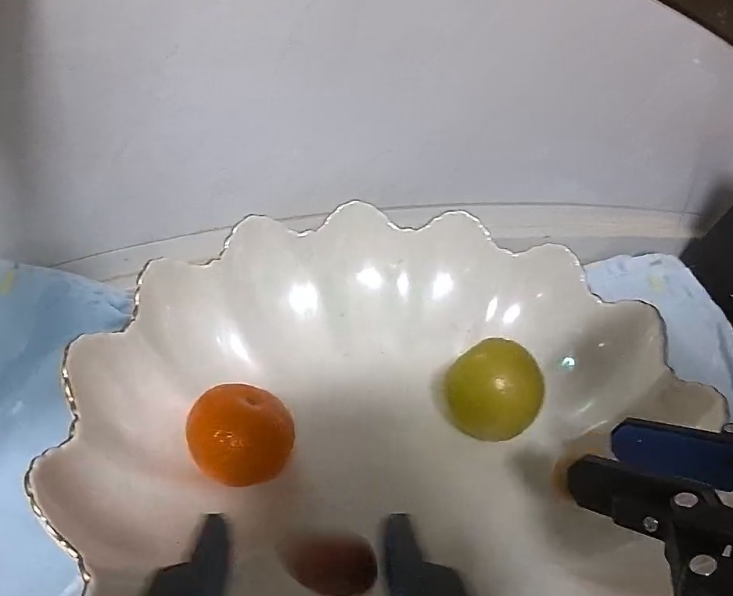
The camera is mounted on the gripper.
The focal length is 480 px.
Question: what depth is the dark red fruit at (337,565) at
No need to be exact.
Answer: 166 millimetres.

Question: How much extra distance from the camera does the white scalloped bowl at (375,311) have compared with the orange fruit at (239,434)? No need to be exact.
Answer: 97 millimetres.

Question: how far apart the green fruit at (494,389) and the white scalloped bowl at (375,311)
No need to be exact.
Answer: 93 millimetres.

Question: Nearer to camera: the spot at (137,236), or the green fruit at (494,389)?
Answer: The green fruit at (494,389).

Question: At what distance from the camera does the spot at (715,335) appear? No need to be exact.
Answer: 307 millimetres.

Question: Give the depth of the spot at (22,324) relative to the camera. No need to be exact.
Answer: 216 millimetres.

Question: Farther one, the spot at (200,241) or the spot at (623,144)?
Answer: The spot at (623,144).

